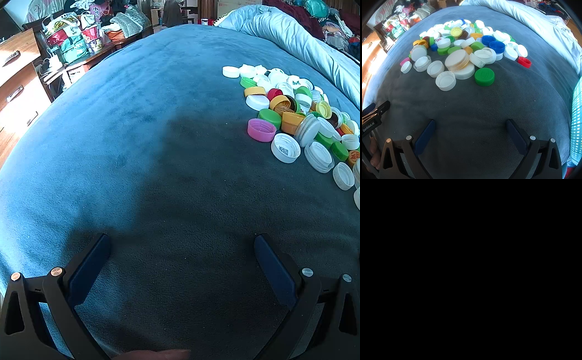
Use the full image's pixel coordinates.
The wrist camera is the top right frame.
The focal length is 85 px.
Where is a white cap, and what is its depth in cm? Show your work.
Location: (446, 80)
Opposite edges: (438, 87), (454, 74)
Span in the image = sqrt((454 - 438)**2 + (87 - 74)**2) = 21 px
Real span ~ 2.9 cm
Distance = focal length * real span / span in the image = 85 * 2.9 / 21 = 11.7 cm
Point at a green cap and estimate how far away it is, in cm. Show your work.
Location: (484, 77)
Opposite edges: (474, 77), (494, 76)
Span in the image = sqrt((494 - 474)**2 + (77 - 76)**2) = 20 px
Real span ~ 2.9 cm
Distance = focal length * real span / span in the image = 85 * 2.9 / 20 = 12.3 cm
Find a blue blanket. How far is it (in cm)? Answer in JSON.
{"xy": [472, 104], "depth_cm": 11.1}
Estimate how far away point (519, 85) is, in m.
0.119
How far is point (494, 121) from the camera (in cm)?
10.1
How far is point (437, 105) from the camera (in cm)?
11.3
